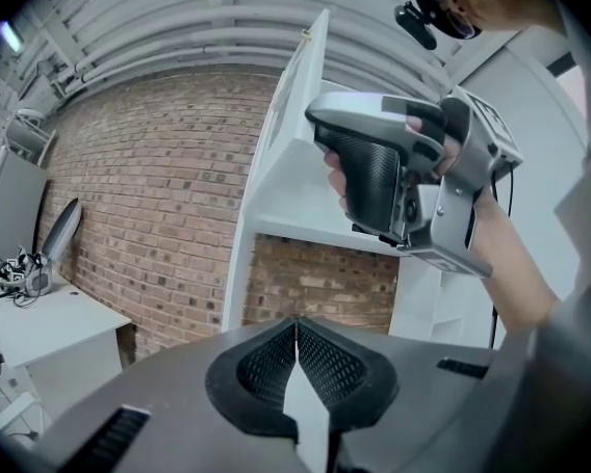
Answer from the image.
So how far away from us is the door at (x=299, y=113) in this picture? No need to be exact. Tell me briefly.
Estimated at 0.11 meters.

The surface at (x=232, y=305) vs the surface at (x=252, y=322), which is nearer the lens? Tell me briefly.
The surface at (x=232, y=305) is closer to the camera.

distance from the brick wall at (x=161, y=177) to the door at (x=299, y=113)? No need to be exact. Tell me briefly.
Looks like 0.89 meters.

